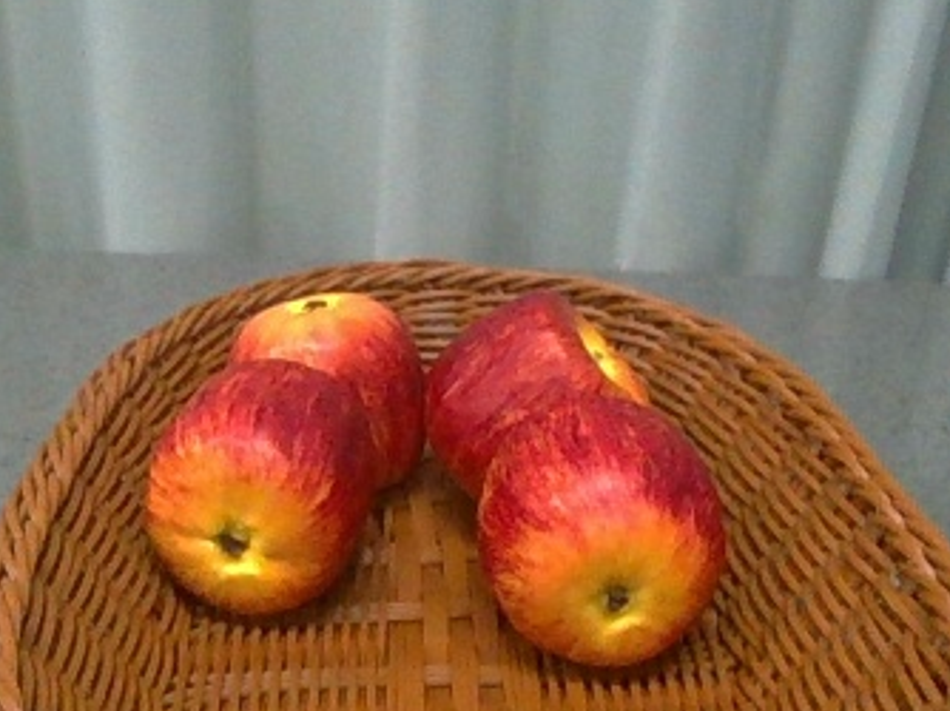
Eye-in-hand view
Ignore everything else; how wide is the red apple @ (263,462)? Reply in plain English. For the red apple @ (263,462), the width is 6.3 centimeters.
